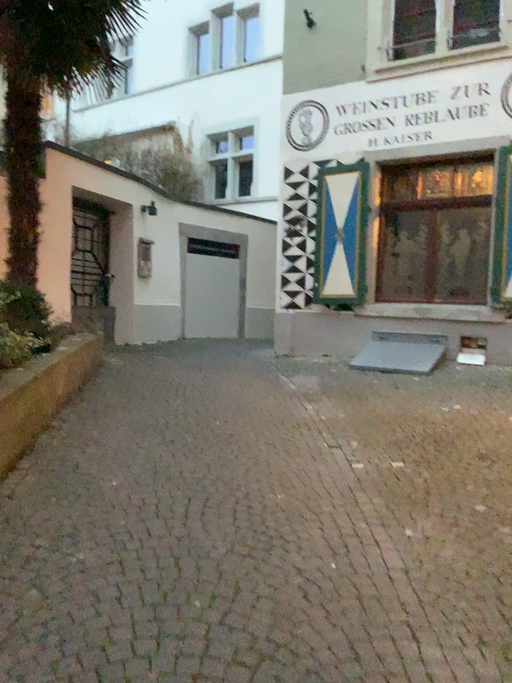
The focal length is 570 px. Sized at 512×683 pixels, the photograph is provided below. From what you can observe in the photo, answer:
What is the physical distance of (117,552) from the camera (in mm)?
2398

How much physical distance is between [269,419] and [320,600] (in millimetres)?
2652

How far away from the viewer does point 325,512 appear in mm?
3008

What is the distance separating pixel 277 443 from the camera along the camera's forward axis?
4160 millimetres

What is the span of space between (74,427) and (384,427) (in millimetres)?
2456

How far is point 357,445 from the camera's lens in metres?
4.20

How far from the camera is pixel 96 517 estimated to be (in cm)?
271

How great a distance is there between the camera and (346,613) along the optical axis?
2.12 m

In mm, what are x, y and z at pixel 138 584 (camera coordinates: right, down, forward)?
(-447, 962, 2174)

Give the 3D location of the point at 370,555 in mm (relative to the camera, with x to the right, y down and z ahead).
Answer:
(530, 1011, 2588)

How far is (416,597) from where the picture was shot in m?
2.26

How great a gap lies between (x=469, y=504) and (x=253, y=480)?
123 centimetres

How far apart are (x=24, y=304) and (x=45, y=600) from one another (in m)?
3.02

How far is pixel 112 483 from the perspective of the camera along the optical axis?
10.3ft

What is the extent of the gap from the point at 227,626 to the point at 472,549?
51.5 inches

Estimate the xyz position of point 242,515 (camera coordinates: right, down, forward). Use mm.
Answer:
(-62, 920, 2877)

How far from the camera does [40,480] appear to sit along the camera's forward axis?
3.10 meters
